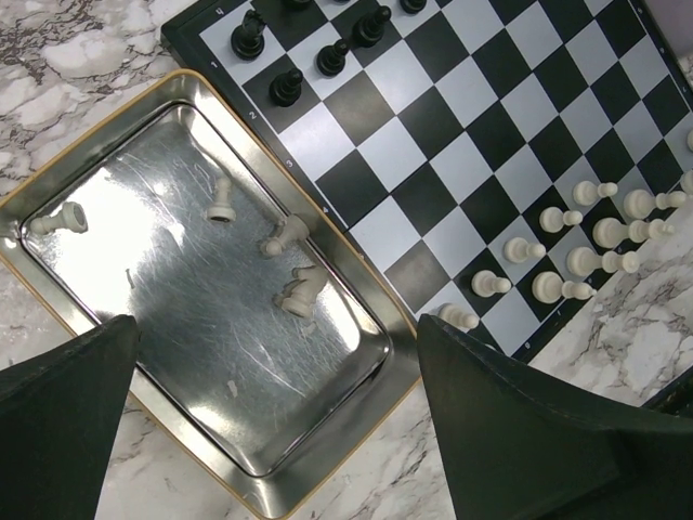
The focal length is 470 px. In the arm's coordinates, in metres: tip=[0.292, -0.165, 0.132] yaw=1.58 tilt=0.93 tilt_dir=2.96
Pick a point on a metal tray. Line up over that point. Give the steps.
Metal tray: at (266, 385)
Spot straight below the gripper: (233, 307)
Error right in the image ≈ 0.019 m
Error up in the image ≈ -0.044 m
Image right, in the arm's axes = (cos(yaw), sin(yaw)) = (cos(1.58), sin(1.58)) = (-0.009, 1.000)
Image up, in the arm's axes = (-sin(yaw), cos(yaw)) = (-1.000, -0.009)
Move = error right × image right + error up × image up = 0.019 × (-0.009, 1.000) + (-0.044) × (-1.000, -0.009) = (0.044, 0.019) m
Goal = tip + move = (0.292, -0.165) + (0.044, 0.019) = (0.336, -0.146) m
Distance to move = √(0.044² + 0.019²) = 0.048 m
Already lined up (within 0.02 m)? 0.048 ≥ 0.02, so no
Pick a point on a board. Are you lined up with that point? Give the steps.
Board: at (512, 98)
Spot straight below the gripper: (233, 307)
Error right in the image ≈ 0.167 m
Error up in the image ≈ 0.126 m
Image right, in the arm's axes = (cos(yaw), sin(yaw)) = (cos(1.58), sin(1.58)) = (-0.009, 1.000)
Image up, in the arm's axes = (-sin(yaw), cos(yaw)) = (-1.000, -0.009)
Move = error right × image right + error up × image up = 0.167 × (-0.009, 1.000) + 0.126 × (-1.000, -0.009) = (-0.128, 0.166) m
Goal = tip + move = (0.292, -0.165) + (-0.128, 0.166) = (0.164, 0.001) m
Distance to move = √((-0.128)² + 0.166²) = 0.210 m
Lined up (within 0.02 m)? 0.210 ≥ 0.02, so no
